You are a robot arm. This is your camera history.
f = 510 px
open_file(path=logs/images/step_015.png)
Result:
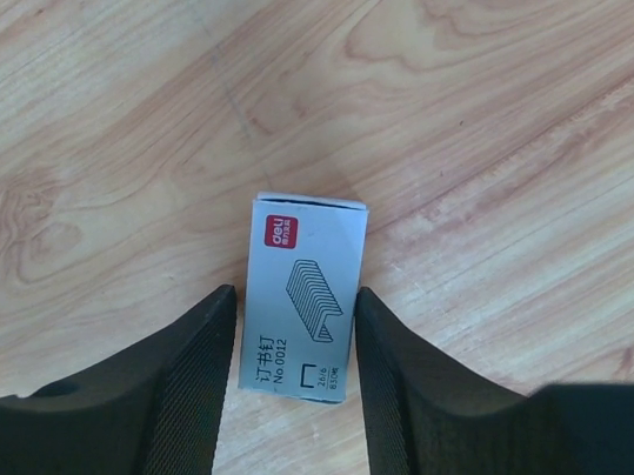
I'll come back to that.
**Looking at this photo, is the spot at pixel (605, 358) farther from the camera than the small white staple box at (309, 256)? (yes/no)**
yes

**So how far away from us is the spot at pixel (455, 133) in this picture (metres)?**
0.147 metres

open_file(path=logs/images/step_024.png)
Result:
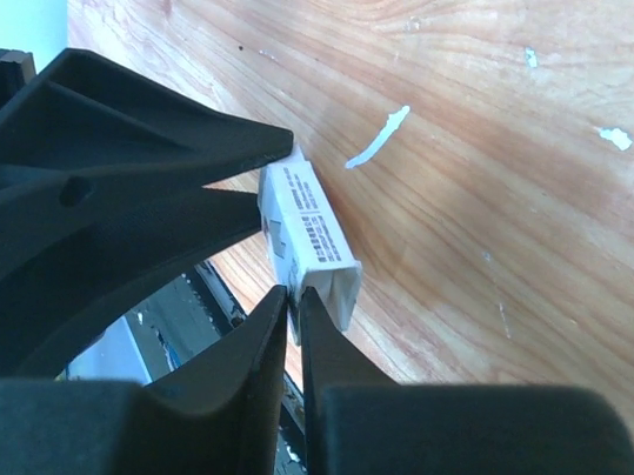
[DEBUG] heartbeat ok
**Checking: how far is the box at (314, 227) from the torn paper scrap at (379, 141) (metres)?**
0.033 metres

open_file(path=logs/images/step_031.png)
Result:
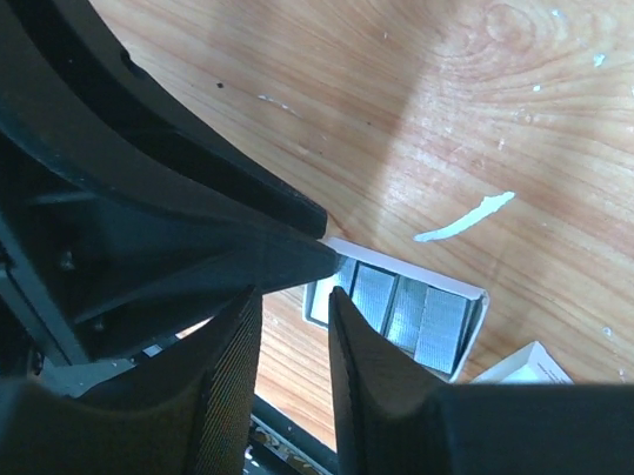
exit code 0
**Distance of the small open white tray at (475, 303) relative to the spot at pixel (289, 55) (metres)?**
0.102 metres

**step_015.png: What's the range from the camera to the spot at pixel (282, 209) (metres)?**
0.134 metres

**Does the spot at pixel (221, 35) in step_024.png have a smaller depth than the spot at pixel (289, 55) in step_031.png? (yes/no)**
no

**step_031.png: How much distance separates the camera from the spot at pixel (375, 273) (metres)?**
0.162 metres

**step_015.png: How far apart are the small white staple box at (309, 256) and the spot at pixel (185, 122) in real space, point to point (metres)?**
0.054 metres

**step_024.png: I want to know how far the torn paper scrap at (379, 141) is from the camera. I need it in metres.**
0.155 metres

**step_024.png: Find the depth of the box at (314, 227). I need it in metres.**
0.157 metres

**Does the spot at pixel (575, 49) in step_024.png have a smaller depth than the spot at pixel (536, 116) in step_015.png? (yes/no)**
yes

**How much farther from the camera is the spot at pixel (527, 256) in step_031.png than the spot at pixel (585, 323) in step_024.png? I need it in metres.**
0.045 metres

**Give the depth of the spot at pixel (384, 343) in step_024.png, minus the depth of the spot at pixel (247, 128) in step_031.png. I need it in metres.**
-0.025 metres

